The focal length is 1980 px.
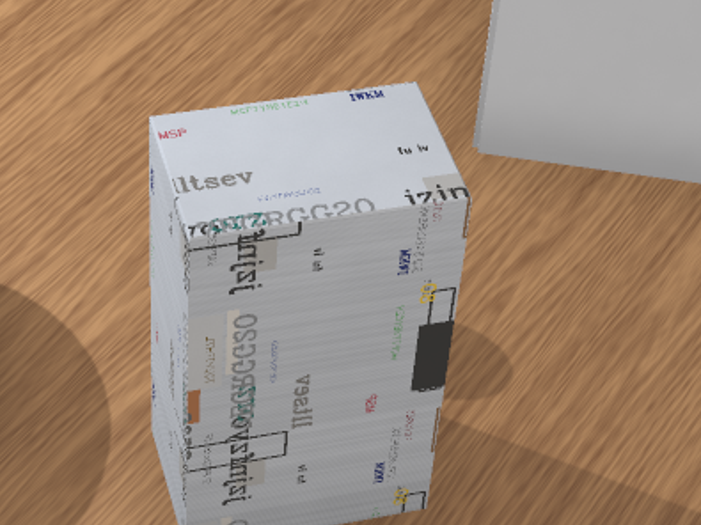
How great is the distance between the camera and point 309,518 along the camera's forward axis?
0.751 meters

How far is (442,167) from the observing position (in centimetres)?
66.2

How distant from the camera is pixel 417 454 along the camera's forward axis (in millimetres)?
741

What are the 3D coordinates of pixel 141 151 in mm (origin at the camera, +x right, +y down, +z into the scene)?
(-96, -51, 907)

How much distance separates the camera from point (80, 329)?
824mm

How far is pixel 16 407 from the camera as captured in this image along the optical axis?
2.596 ft

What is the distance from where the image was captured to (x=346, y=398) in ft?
2.318

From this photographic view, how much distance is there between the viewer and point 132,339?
2.697 feet

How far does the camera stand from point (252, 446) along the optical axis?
2.332 feet

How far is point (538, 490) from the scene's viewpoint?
2.553 ft
